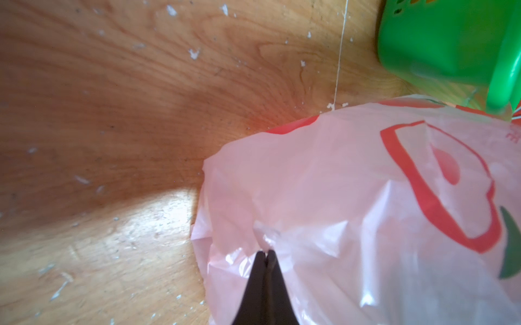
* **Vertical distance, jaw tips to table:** 4.8 cm.
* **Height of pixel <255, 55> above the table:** 0.0 cm.
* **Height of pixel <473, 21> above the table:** 7.2 cm.
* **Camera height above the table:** 10.6 cm.
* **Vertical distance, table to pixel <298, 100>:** 0.0 cm.
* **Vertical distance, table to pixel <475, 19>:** 7.3 cm.
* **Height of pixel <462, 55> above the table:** 7.1 cm.
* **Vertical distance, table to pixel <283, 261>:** 5.0 cm.
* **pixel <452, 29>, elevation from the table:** 6.2 cm.
